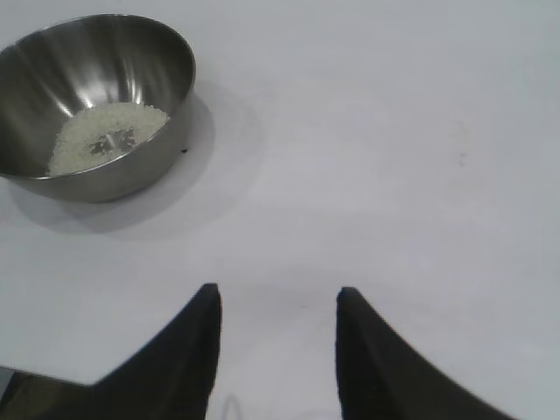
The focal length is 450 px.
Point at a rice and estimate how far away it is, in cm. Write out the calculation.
Location: (101, 131)
Edge pixels: (53, 148), (167, 116)
Size in pixels = sqrt((167 - 53)**2 + (148 - 116)**2) = 118 px
True size ~ 9.2 cm
Distance = focal length * true size / size in pixels = 450 * 9.2 / 118 = 35.1 cm
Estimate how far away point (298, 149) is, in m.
0.356
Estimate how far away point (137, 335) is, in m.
0.278
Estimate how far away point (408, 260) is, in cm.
29.4
